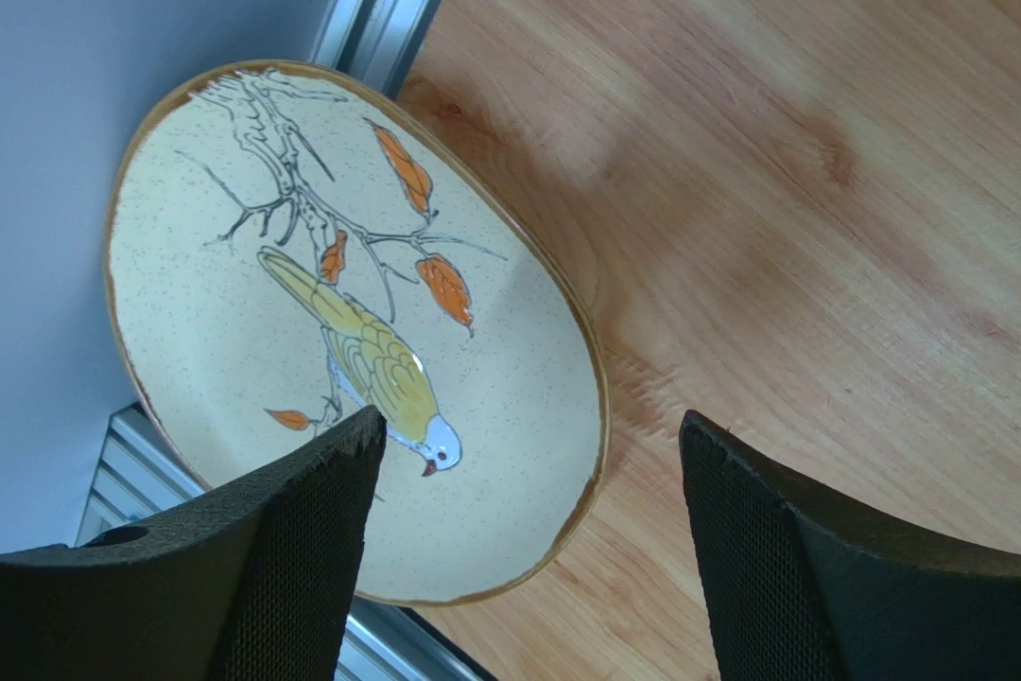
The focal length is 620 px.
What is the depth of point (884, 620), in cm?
6.2
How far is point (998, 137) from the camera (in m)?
0.139
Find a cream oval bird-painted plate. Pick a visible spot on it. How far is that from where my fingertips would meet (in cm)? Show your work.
Where the fingertips would meet: at (530, 425), depth ≈ 14.9 cm
Cream oval bird-painted plate: at (276, 284), depth ≈ 22.4 cm
Forward = object depth - fingertip depth = 22.4 - 14.9 = 7.5 cm
Right of the fingertips ≈ -9.3 cm
Down from the fingertips ≈ -4.2 cm
Distance = √(forward² + right² + down²) = √(7.5² + (-9.3)² + (-4.2)²) = 12.7 cm
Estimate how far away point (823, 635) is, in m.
0.075
